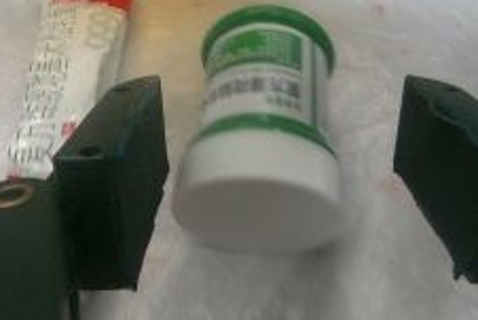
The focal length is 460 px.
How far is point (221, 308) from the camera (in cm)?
11.3
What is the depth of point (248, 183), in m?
0.10
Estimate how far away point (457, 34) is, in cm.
17.9
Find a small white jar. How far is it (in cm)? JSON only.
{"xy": [263, 143], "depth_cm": 9.7}
